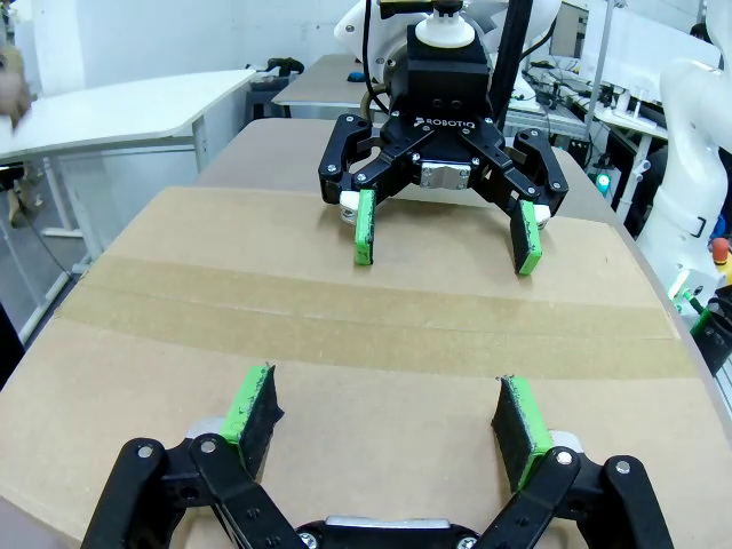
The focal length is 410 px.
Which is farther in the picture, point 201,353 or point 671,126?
point 671,126

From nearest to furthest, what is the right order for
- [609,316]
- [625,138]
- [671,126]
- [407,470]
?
[407,470], [609,316], [671,126], [625,138]

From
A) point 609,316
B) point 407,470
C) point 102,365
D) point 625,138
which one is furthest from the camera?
point 625,138

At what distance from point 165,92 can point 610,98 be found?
169.8cm

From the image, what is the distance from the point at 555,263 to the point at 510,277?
0.036 metres

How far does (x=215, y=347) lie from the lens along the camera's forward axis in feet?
0.525

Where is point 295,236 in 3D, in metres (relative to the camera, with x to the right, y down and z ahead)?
(-0.042, -0.026, 0.242)

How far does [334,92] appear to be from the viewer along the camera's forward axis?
1477 millimetres

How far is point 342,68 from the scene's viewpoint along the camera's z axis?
1.843 m

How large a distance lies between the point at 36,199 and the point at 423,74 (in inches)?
76.03

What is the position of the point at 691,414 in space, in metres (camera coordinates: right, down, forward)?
(0.142, 0.059, 0.135)

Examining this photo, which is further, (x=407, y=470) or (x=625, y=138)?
(x=625, y=138)

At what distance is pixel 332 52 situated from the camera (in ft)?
8.884

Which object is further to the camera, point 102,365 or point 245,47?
point 245,47

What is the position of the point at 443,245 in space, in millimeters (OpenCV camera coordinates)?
(45, -21, 241)

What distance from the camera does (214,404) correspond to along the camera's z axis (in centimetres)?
13.9

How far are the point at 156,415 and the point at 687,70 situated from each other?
0.694 metres

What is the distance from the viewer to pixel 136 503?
0.233 ft

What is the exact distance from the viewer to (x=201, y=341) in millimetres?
162

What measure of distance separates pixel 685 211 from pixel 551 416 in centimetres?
52.7

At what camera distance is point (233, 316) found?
17.4 centimetres

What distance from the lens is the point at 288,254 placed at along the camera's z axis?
0.226 metres

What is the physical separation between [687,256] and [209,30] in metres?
2.727
